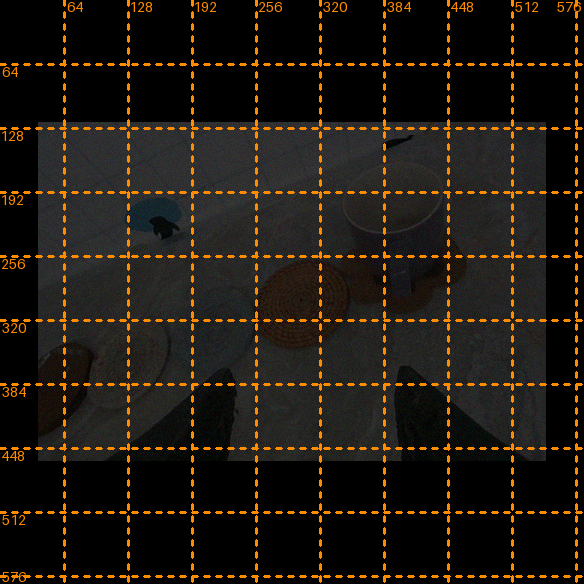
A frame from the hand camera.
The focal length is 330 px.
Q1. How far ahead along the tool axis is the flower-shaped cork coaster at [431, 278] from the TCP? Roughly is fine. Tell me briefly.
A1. That'd be 22cm.

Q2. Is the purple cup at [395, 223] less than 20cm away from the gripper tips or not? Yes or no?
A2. no

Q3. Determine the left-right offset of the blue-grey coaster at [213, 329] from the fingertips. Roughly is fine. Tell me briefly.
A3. 11cm left, more or less.

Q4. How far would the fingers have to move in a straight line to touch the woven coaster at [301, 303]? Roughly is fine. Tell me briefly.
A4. approx 26cm

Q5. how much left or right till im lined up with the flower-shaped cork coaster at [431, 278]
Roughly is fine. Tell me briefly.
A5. It's 12cm right.

